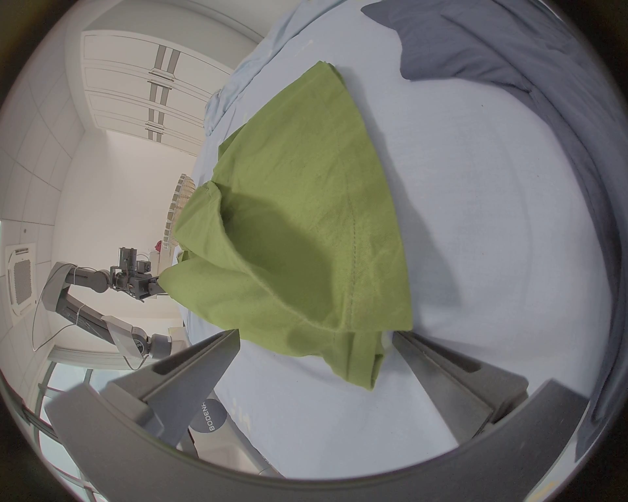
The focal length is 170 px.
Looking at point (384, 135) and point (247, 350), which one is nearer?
point (384, 135)

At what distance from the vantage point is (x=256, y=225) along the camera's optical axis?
14.2 centimetres

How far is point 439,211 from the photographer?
0.206 feet

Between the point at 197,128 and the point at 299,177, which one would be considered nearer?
the point at 299,177

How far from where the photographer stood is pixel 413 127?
7.3 cm

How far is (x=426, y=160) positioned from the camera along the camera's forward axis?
6.8 centimetres

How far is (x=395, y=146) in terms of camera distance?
0.079m

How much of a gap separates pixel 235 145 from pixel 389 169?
0.585 feet

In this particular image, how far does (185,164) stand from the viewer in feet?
6.054

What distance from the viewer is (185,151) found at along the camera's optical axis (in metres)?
1.710

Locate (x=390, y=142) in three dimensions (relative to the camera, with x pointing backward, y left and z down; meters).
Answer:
(-0.081, -0.043, -0.062)

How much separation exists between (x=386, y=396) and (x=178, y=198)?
0.607m

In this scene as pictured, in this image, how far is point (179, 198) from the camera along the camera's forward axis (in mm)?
414

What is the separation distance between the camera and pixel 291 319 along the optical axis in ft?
0.351

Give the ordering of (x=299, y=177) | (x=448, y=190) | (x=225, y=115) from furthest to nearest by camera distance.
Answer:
(x=225, y=115)
(x=299, y=177)
(x=448, y=190)

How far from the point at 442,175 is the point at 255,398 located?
233 millimetres

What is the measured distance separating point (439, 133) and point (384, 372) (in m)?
0.123

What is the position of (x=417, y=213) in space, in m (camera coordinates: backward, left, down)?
(-0.069, -0.048, -0.017)

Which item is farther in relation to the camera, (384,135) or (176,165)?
(176,165)

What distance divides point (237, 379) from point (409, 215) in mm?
238

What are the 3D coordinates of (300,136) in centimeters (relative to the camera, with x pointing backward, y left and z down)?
(-12.1, 1.1, -9.3)

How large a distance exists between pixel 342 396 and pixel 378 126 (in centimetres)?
16.3

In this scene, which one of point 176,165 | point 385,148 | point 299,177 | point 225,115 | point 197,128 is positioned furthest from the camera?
point 176,165
